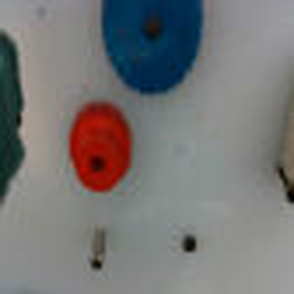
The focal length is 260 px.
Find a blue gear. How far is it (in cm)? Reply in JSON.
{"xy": [148, 64], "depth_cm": 24.4}
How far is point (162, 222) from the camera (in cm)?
32.9
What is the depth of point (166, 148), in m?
0.299
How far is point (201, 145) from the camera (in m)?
0.294
